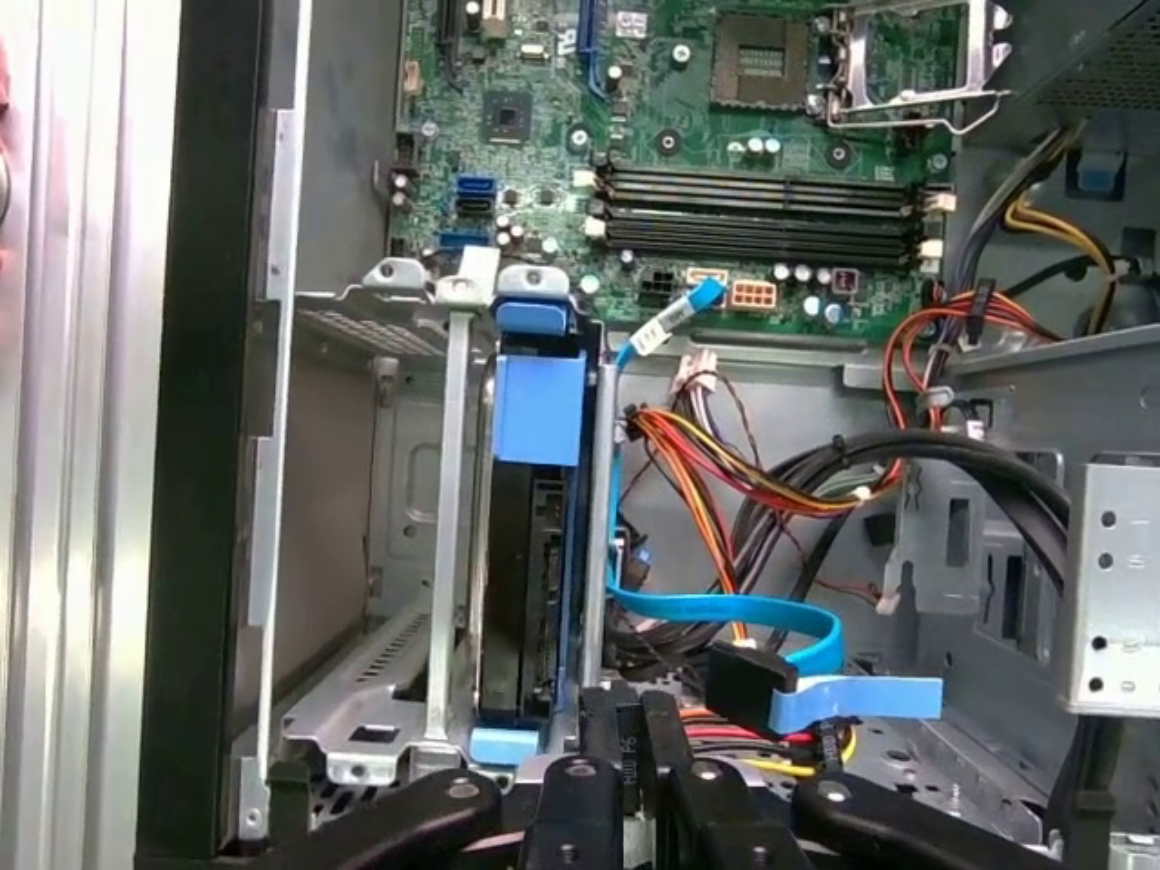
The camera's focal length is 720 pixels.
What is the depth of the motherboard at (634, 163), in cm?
31.3
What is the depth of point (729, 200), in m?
0.306
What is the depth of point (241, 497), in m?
0.162
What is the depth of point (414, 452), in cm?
33.0
